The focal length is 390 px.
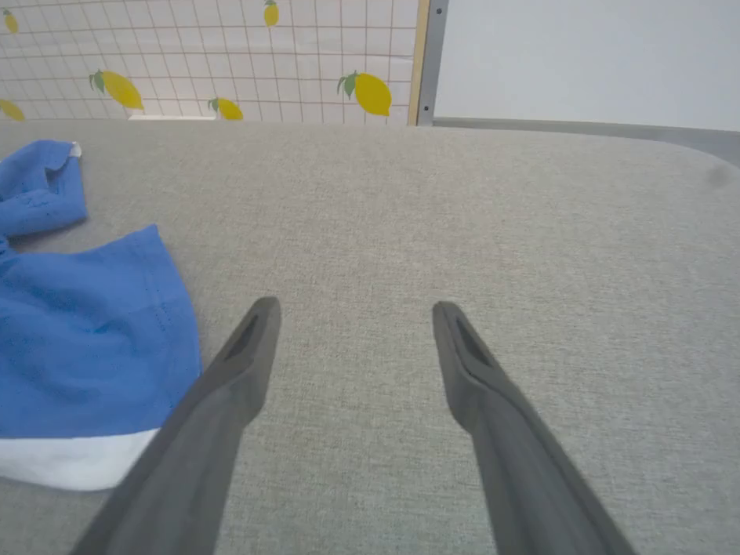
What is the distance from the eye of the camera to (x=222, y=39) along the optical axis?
2.567 feet

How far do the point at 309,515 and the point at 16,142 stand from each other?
45.8 cm

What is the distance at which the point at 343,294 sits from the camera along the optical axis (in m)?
0.23

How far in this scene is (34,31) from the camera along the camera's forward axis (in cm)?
77.2

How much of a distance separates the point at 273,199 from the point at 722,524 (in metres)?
0.30

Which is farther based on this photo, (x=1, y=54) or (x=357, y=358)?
(x=1, y=54)

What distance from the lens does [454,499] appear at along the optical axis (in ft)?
0.54

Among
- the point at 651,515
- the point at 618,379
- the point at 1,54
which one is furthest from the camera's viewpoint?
the point at 1,54

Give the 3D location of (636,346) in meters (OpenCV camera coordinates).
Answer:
(0.142, 0.037, 0.214)

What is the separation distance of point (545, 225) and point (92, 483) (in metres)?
0.30

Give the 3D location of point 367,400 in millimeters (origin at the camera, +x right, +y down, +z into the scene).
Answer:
(-1, 60, 188)

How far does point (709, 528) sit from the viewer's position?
16.1 centimetres

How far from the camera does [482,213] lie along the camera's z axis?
0.949ft

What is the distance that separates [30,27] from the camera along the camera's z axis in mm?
765

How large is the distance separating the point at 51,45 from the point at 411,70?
31.74 inches

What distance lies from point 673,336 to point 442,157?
0.22m

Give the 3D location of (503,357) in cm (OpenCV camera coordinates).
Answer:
(6.9, 4.2, 20.5)

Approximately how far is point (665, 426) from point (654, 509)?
0.04 meters

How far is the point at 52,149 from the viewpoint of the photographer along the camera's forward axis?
1.006 ft

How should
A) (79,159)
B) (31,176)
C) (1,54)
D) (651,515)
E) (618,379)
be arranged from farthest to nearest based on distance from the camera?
(1,54), (79,159), (31,176), (618,379), (651,515)

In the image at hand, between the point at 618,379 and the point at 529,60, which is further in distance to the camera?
the point at 529,60

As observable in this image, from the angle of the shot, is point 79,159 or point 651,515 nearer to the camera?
point 651,515

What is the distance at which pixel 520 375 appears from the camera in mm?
199
